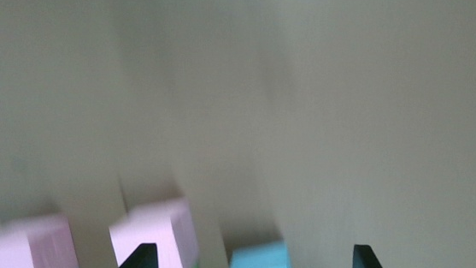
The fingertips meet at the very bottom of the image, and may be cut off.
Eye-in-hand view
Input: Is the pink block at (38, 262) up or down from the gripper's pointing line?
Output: down
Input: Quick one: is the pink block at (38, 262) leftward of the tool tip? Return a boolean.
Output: true
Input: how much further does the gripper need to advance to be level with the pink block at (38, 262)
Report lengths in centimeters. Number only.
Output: 14.4
